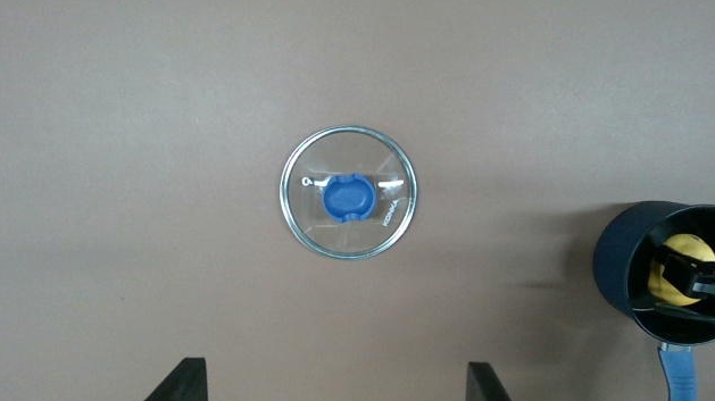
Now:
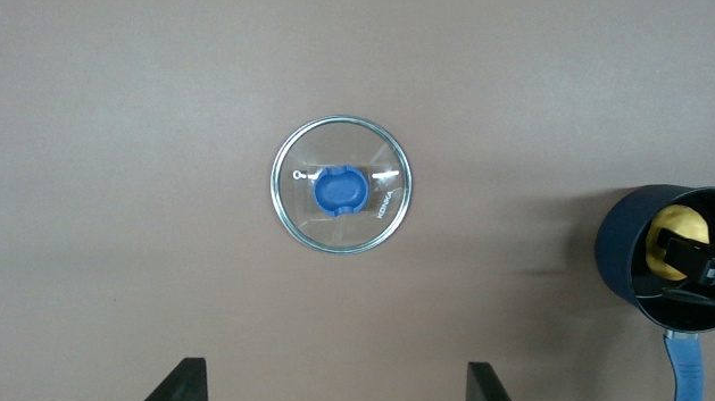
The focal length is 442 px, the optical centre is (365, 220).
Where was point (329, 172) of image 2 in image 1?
[337, 179]
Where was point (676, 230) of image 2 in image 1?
[675, 247]
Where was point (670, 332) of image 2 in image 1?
[664, 344]
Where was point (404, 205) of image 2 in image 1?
[408, 213]
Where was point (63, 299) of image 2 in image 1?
[70, 297]
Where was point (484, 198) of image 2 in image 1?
[487, 209]
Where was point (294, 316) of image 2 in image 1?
[298, 320]
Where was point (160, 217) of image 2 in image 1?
[170, 219]
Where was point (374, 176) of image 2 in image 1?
[380, 185]
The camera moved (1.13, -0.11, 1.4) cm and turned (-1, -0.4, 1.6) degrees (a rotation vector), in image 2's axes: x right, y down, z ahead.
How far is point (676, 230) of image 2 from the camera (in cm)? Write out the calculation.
Match in image 1: (675, 247)
Lens distortion: small
With the camera's turn undone = (675, 247) rotated by (1, 0.4, -1.6) degrees = (680, 231)
Disparity in x = 680 - 676 = 4 px, too small to triangulate
Depth by eye: about 51.8 cm
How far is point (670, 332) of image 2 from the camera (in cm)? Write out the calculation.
Match in image 1: (664, 344)
Lens distortion: small
With the camera's turn undone = (664, 344) rotated by (1, 0.4, -1.6) degrees = (670, 328)
Disparity in y = 328 - 332 = -4 px, too small to triangulate
Depth by eye: about 51.8 cm
